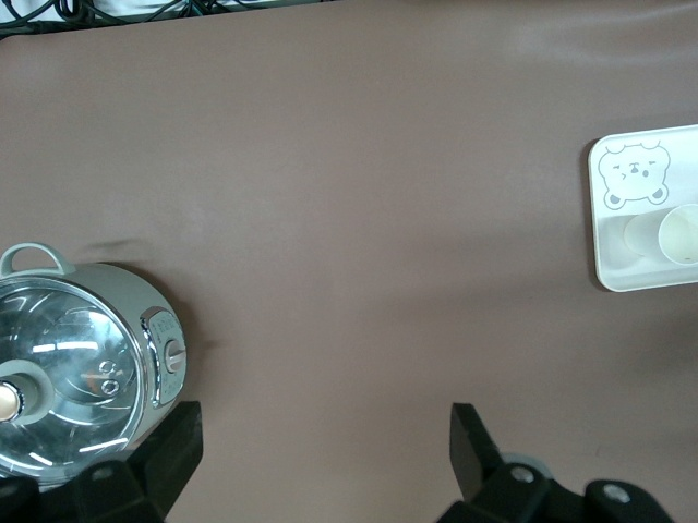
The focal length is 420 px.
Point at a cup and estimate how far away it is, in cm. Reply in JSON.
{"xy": [660, 234], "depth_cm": 52.1}
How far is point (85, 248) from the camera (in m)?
0.59
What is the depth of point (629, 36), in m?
0.58
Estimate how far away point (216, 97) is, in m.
0.58
